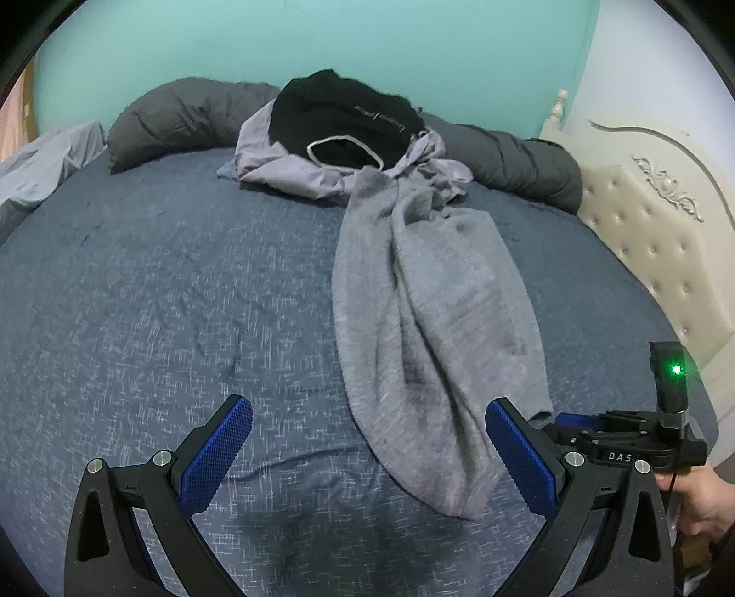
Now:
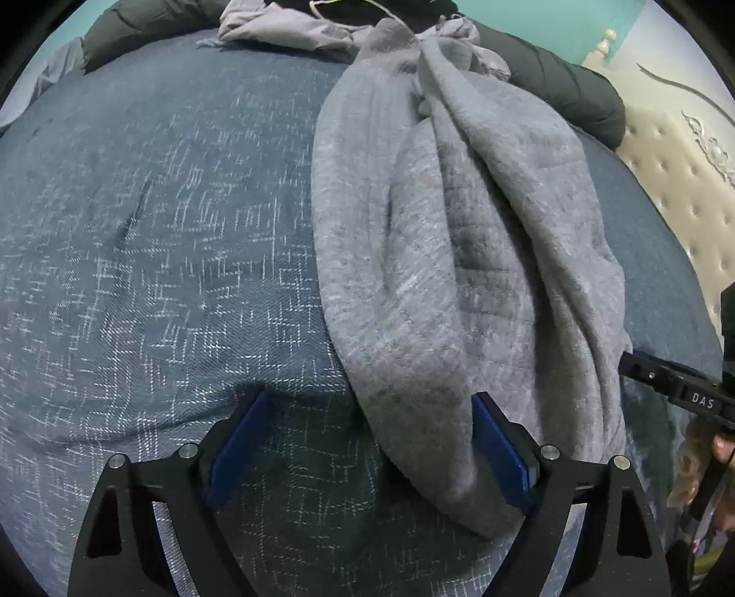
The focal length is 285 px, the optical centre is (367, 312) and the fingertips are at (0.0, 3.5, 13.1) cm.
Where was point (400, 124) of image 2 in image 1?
[382, 282]
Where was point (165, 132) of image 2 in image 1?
[234, 293]
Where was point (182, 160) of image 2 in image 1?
[255, 320]
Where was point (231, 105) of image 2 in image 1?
[270, 267]
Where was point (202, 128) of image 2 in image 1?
[259, 293]
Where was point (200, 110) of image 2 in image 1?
[250, 272]
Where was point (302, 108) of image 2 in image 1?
[319, 273]
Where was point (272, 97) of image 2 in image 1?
[296, 260]
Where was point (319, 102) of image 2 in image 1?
[329, 265]
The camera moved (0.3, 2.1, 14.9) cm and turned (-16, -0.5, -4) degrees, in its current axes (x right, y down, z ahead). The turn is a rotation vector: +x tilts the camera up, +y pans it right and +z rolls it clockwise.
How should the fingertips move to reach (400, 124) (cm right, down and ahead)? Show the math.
In image 1: (382, 282)
Lens distortion: too large to triangulate
Depth ≈ 20.0 cm
Right of the camera ≈ 2.8 cm
Down from the camera ≈ -15.9 cm
Offset = (right, down, depth) − fingertips = (2.8, -15.9, 20.0) − (0.0, 3.5, 13.1) = (2.8, -19.4, 6.9) cm
Would closing now pinch that exact spot? no
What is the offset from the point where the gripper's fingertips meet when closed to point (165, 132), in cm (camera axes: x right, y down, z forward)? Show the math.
In image 1: (234, 293)
Lens distortion: too large to triangulate
Depth ≈ 14.3 cm
Right of the camera ≈ -15.6 cm
Down from the camera ≈ -13.9 cm
Offset = (right, down, depth) − fingertips = (-15.6, -13.9, 14.3) − (0.0, 3.5, 13.1) = (-15.6, -17.4, 1.2) cm
Would closing now pinch that exact spot? no
